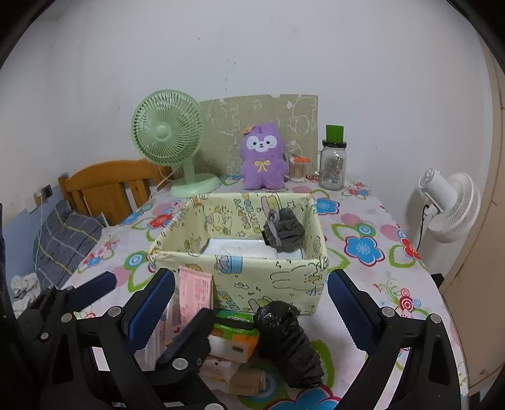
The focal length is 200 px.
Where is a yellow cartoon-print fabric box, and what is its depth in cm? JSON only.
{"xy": [248, 284], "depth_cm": 19.5}
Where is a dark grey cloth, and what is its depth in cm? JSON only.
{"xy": [284, 232], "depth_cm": 28.5}
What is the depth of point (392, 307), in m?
0.20
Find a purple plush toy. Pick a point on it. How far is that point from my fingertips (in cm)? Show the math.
Where the fingertips would meet: at (252, 269), depth ≈ 12.9 cm
Purple plush toy: at (265, 168), depth ≈ 54.3 cm
Forward = object depth - fingertip depth = 54.3 - 12.9 = 41.4 cm
Right of the fingertips ≈ 4.0 cm
Down from the fingertips ≈ -17.2 cm
Straight-line distance = √(forward² + right² + down²) = √(41.4² + 4.0² + (-17.2)²) = 45.0 cm
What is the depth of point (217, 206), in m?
0.33
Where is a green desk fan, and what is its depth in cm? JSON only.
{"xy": [167, 121], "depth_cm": 41.7}
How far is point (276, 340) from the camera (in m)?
0.17
